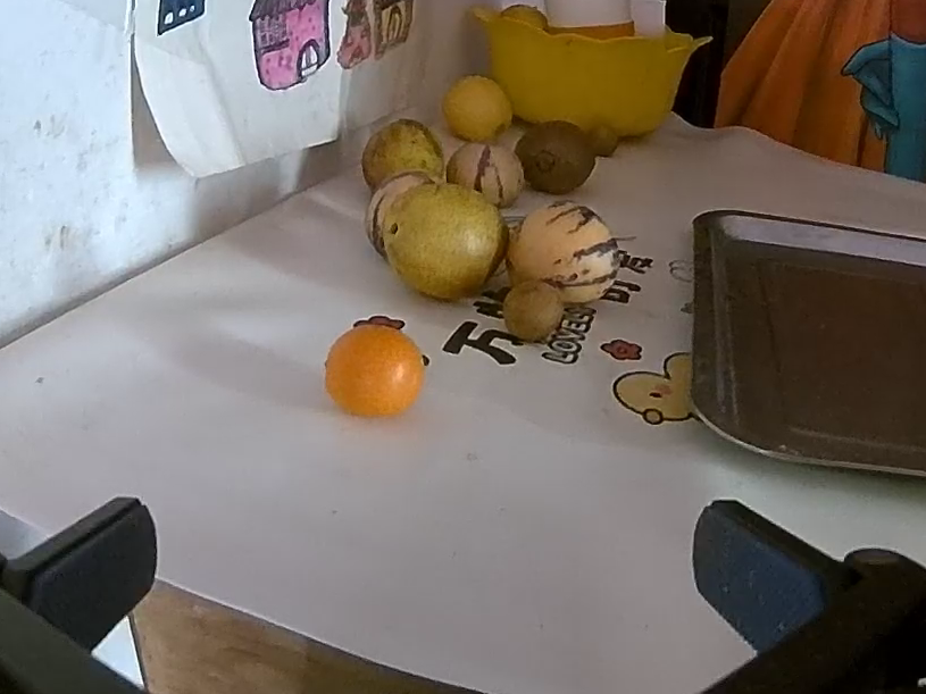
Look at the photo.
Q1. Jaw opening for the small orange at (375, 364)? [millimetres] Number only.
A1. 35

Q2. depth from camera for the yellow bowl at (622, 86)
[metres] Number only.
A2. 0.689

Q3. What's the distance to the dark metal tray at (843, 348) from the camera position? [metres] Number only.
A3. 0.386

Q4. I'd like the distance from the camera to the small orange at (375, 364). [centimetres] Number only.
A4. 29.4

